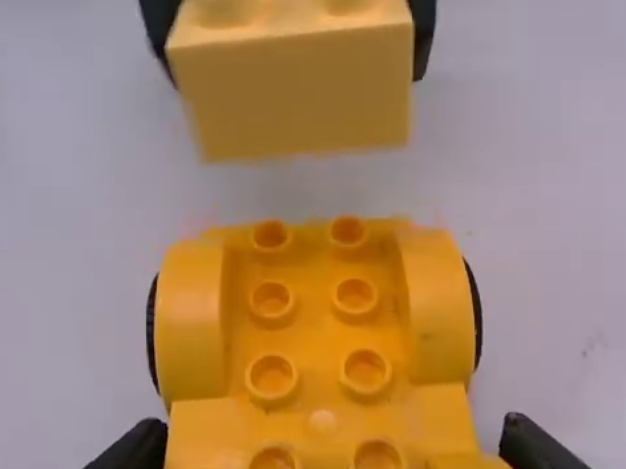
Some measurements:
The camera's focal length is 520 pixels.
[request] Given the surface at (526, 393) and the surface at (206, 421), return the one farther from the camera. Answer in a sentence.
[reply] I'd go with the surface at (526, 393).
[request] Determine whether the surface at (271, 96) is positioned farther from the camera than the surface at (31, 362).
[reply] no
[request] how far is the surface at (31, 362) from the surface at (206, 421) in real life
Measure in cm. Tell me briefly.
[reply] 6.0 centimeters
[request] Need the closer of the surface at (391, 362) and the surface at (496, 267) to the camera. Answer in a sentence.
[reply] It looks like the surface at (391, 362) is nearer.
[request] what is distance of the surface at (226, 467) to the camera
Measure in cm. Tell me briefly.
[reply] Close to 8.0 centimeters.
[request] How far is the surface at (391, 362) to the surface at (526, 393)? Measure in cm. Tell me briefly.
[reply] approx 4.1 centimeters
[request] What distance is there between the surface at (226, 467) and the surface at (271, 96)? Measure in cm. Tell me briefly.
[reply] Roughly 5.6 centimeters in a straight line.
